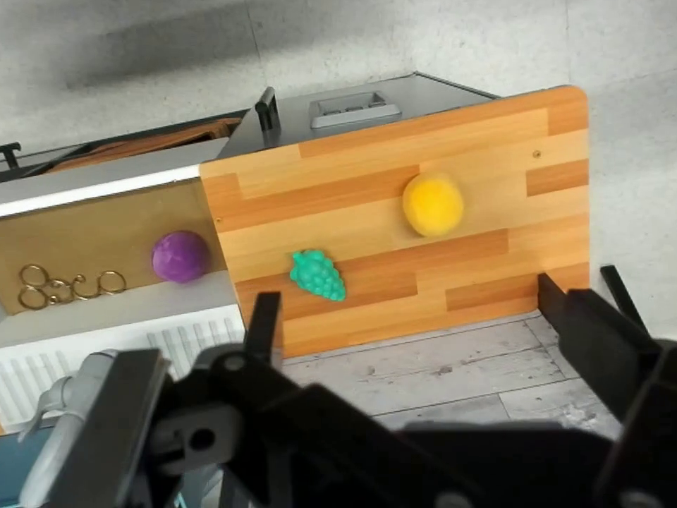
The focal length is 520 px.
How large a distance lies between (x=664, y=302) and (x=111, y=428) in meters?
1.443

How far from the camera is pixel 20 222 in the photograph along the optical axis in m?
0.618

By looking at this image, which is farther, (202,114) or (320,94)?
(202,114)

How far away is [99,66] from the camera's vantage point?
1.003 metres

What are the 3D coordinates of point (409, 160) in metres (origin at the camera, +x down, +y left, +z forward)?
(-0.096, -0.073, 0.532)

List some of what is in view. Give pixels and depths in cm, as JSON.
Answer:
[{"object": "worktop", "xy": [319, 212], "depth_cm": 54.9}, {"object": "smooth yellow ball", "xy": [434, 204], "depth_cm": 50.9}]

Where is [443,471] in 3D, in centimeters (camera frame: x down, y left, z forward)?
(3.2, -1.5, 7.6)

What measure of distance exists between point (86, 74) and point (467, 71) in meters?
0.756

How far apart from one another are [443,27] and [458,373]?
29.24 inches

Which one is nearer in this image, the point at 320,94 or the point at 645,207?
the point at 320,94

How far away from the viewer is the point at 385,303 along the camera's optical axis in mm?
602

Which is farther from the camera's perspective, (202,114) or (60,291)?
(202,114)

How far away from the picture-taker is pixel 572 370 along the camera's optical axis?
50.8cm

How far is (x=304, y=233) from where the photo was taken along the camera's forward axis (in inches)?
21.95

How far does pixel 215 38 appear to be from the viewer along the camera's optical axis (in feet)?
3.275

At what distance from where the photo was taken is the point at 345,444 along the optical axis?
0.275ft

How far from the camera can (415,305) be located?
1.991ft

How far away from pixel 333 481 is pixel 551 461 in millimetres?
38
